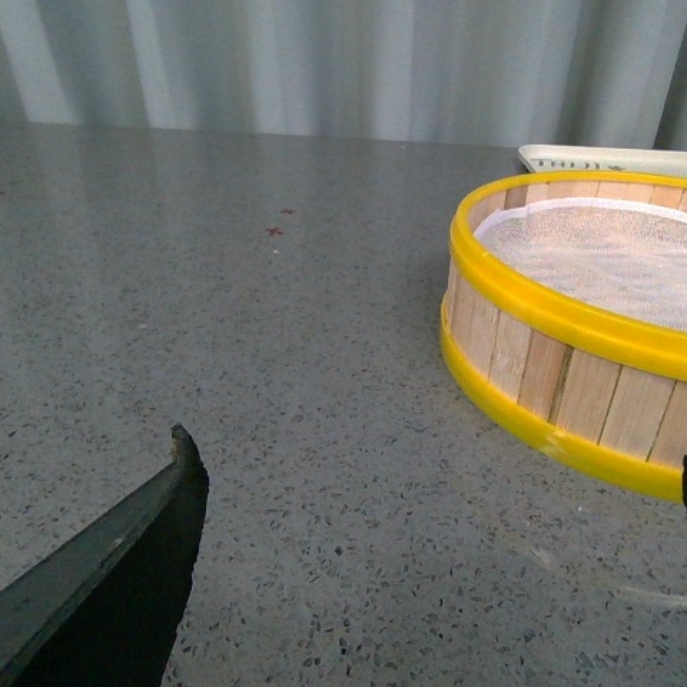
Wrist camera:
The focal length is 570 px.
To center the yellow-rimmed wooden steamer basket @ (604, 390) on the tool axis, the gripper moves 68 millimeters right and 43 millimeters down.
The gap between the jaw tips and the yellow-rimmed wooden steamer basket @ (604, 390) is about 121 millimeters.
